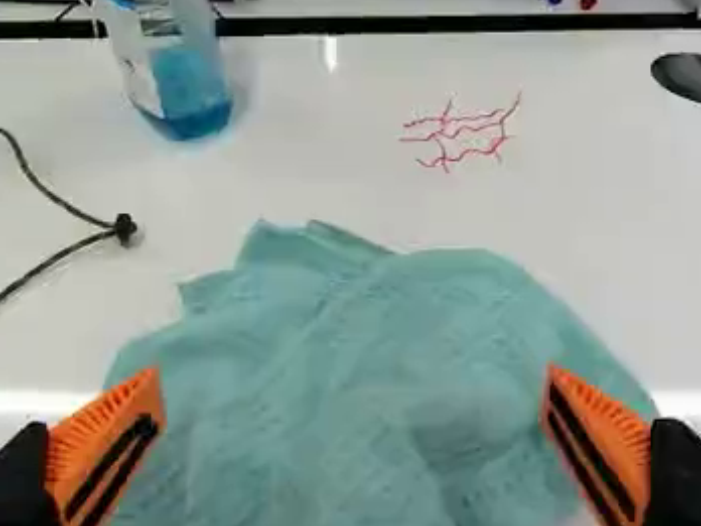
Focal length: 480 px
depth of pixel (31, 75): 0.43 metres
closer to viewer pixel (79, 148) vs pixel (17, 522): pixel (17, 522)
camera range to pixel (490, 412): 0.21 metres
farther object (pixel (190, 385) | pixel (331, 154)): pixel (331, 154)
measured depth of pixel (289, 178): 0.34 metres
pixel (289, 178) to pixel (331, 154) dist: 0.04 metres
